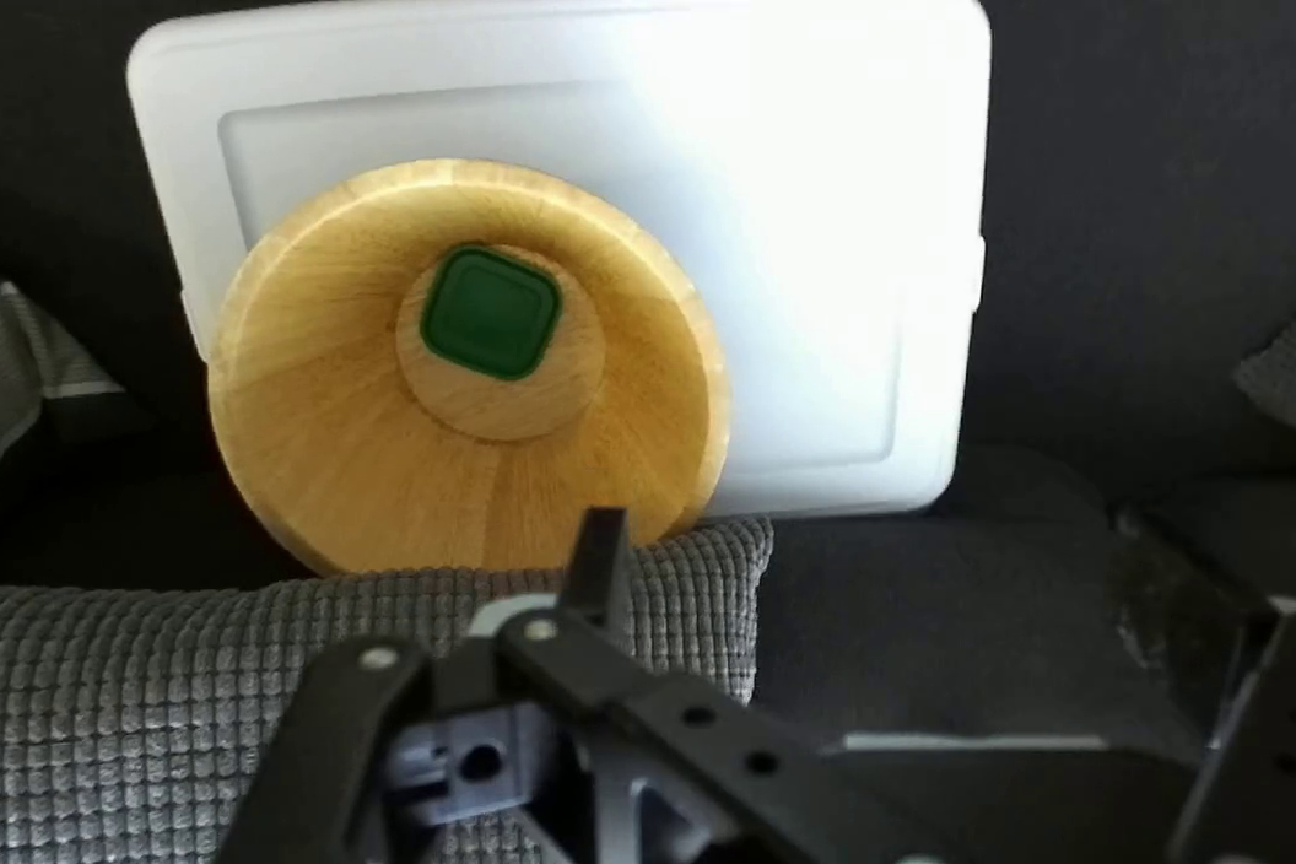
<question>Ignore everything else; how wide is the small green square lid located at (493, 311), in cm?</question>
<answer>Approx. 9.2 cm</answer>
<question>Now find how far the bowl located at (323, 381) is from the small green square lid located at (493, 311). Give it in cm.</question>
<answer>Approx. 12.8 cm</answer>
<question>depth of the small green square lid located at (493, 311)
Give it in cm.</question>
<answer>Approx. 66.0 cm</answer>
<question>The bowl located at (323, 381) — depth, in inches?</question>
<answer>Approx. 23.9 in</answer>
